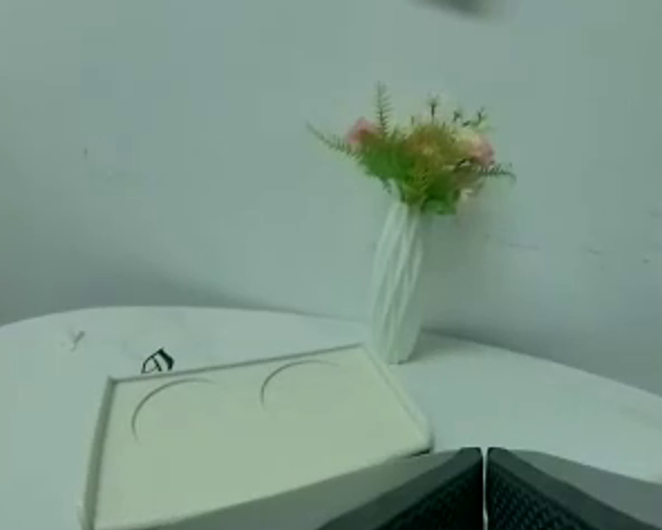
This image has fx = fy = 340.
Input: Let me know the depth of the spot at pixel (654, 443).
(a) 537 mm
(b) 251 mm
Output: b
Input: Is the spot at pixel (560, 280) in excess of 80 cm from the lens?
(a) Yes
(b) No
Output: b
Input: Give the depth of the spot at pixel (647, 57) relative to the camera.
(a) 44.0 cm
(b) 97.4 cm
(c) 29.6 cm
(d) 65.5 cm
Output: c
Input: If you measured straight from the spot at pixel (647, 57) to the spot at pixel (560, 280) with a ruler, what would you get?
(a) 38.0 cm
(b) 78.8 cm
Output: a
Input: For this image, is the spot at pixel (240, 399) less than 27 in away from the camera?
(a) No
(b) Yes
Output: b
